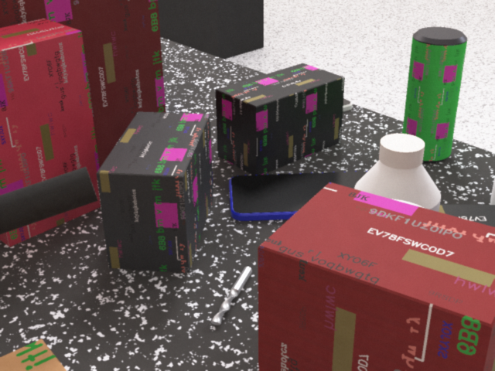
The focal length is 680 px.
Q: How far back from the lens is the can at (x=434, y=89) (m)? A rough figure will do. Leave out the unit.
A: 0.68
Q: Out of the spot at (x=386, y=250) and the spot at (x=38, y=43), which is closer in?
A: spot at (x=386, y=250)
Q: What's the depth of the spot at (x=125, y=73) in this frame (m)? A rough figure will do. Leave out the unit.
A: 0.70
